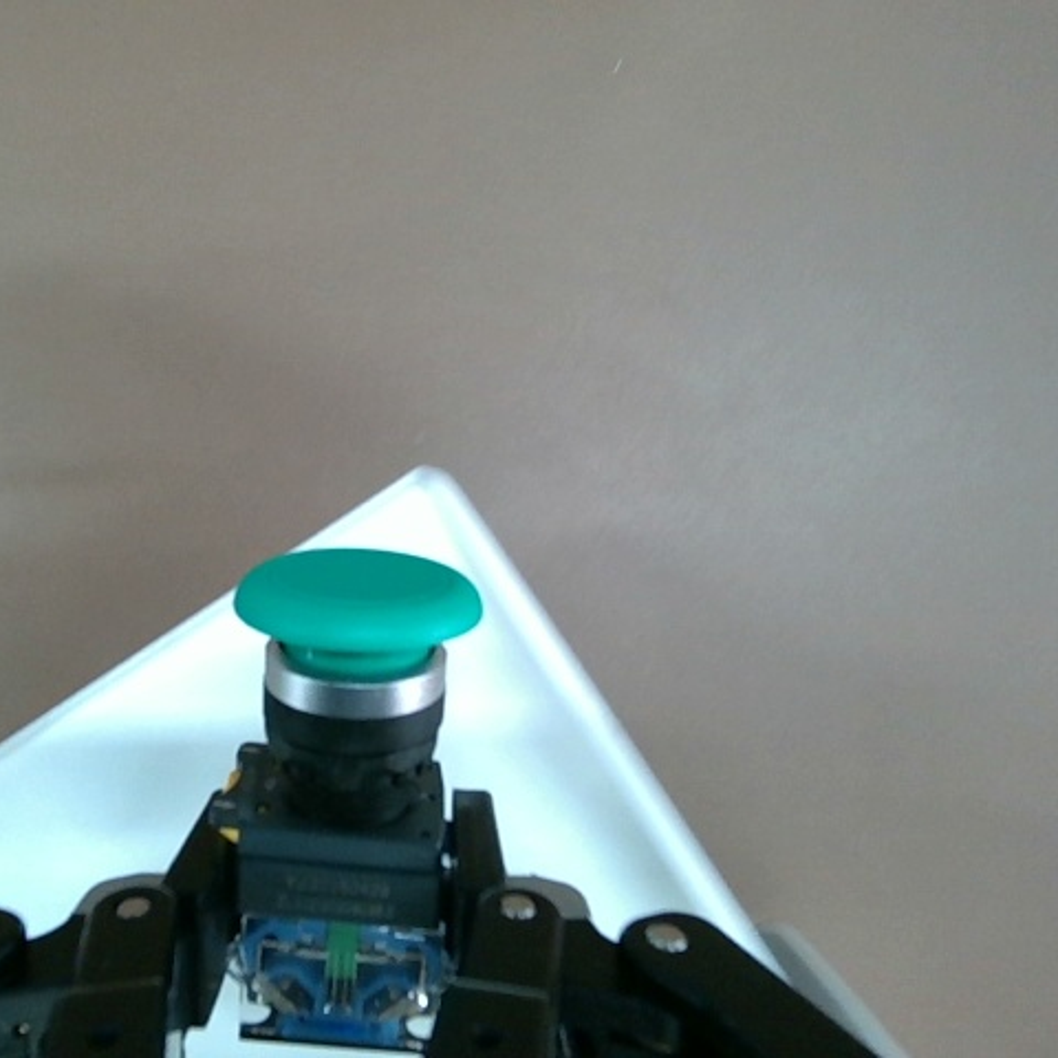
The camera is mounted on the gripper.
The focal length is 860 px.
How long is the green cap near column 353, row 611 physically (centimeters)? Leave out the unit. 3.8
